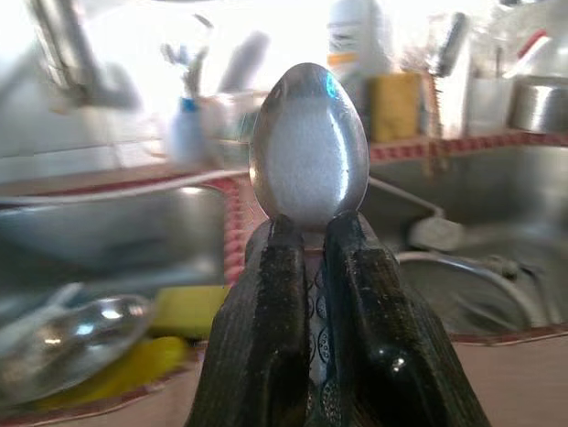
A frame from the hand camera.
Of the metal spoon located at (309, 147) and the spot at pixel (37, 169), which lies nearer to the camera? metal spoon located at (309, 147)
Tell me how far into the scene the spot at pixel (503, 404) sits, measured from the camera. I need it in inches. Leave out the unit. 6.6
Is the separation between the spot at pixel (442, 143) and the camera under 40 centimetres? no
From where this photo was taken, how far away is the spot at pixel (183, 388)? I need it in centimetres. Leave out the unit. 19.1
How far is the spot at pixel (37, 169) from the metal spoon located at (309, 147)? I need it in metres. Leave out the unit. 0.555
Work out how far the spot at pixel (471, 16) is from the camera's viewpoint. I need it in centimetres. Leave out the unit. 42.1
